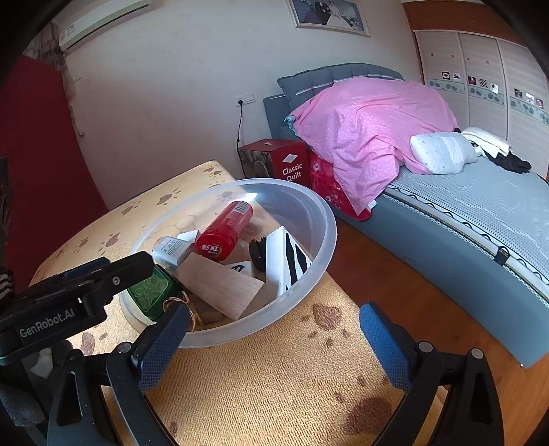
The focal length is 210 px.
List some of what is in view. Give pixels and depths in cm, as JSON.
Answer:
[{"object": "wooden block", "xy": [223, 286], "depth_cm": 14.2}]

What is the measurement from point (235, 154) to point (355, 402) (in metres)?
1.824

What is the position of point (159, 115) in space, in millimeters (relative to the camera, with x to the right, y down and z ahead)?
(-897, -974, 1235)

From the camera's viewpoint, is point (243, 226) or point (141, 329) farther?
point (243, 226)

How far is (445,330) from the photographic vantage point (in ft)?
2.089

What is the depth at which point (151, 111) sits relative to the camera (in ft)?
3.896

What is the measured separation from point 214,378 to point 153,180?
1.755m

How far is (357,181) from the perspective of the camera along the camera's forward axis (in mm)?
1056

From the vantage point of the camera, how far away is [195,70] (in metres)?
1.158

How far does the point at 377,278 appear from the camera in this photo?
97.0 cm

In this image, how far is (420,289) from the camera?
2.762 ft

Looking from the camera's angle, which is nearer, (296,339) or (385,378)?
(385,378)

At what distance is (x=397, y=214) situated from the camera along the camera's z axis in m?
0.909

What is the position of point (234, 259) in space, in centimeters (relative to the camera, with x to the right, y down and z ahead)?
(-4.1, 1.7, 20.8)

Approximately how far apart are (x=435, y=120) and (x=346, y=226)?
3.537ft

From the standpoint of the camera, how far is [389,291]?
0.893 meters

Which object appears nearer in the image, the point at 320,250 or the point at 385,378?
the point at 385,378

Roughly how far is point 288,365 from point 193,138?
1744mm
